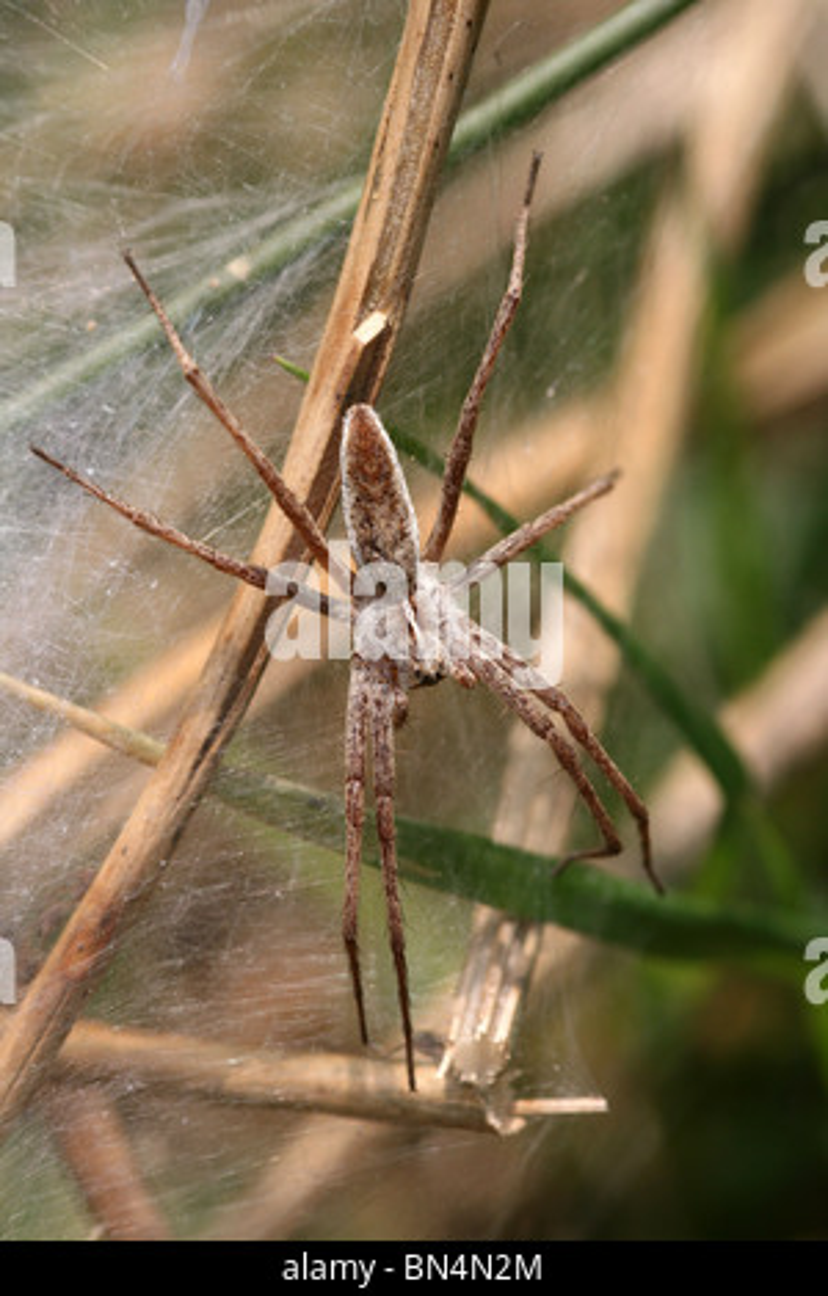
Tell me the actual length of the spider at <404, 619>. Tell me briefly.
Answer: Around 4.2 centimetres long.
Compute the depth of the spider at <404, 619> in camera coordinates. Tell me briefly.
Answer: Roughly 9.1 centimetres.
